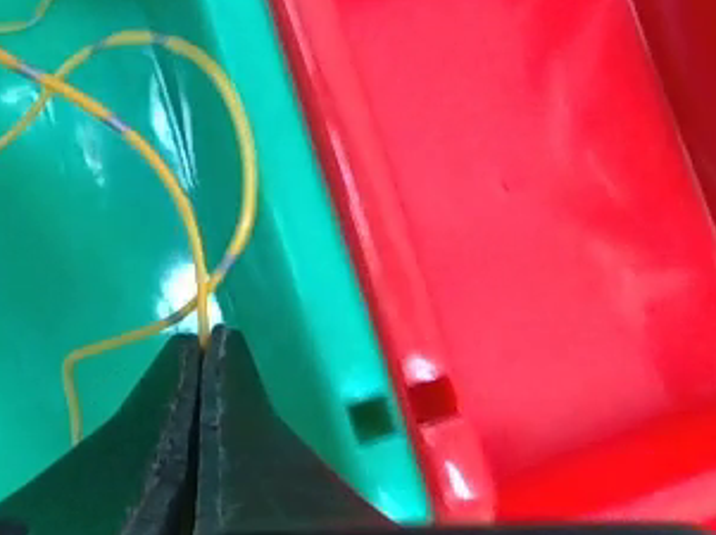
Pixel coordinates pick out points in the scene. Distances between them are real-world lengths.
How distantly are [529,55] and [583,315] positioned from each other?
0.065m

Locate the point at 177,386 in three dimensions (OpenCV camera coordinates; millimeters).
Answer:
(-22, 15, 114)

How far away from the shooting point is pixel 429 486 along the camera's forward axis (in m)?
0.147

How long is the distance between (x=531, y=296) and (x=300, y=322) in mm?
98

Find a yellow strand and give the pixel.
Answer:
[196,238]

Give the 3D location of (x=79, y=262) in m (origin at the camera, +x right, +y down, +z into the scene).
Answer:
(-0.064, -0.001, 0.210)

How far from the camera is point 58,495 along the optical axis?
8.1 cm

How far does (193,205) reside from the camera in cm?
21.7

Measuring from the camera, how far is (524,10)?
239 millimetres

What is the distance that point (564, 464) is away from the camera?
0.228m

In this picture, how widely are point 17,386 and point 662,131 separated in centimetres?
16.8

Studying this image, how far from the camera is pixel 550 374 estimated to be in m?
0.231

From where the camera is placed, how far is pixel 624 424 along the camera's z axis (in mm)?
234

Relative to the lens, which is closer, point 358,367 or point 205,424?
point 205,424

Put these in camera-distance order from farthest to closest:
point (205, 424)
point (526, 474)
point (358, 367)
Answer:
1. point (526, 474)
2. point (358, 367)
3. point (205, 424)

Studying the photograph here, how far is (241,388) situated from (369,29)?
0.137 meters

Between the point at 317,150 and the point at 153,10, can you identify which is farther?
the point at 153,10

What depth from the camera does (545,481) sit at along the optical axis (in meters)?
0.219
